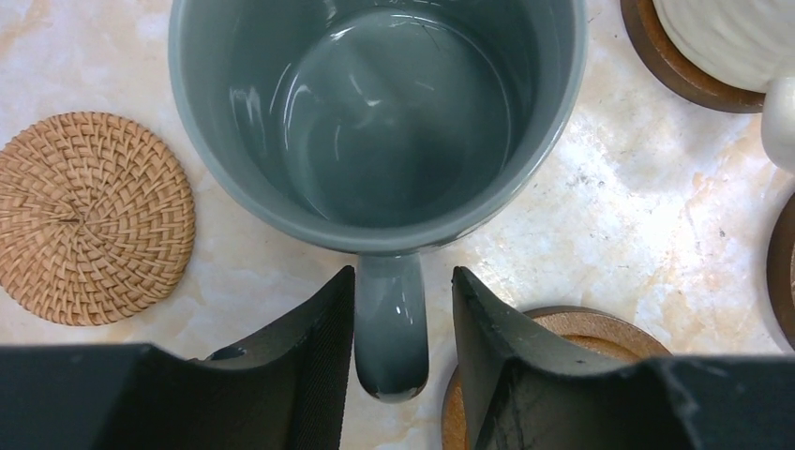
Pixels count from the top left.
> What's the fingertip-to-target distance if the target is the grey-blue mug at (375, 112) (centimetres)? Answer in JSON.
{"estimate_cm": 7.0}
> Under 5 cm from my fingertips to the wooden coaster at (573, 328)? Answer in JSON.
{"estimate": false}
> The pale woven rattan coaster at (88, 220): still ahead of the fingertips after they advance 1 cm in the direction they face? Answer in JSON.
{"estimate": true}
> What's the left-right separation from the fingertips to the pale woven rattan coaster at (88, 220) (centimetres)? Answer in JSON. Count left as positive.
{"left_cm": 14.1}
